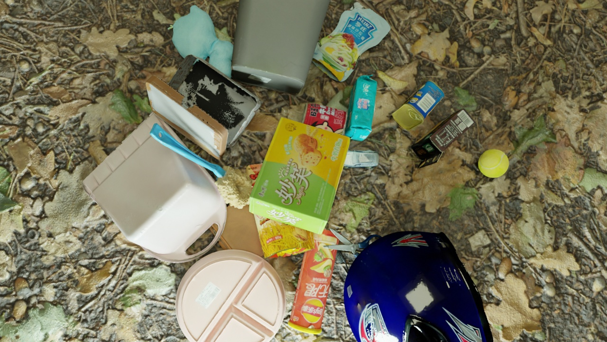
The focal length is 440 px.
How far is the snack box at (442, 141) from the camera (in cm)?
96.3
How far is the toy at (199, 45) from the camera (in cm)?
95.7
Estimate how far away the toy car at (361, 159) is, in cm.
97.9
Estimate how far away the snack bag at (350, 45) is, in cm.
100.6
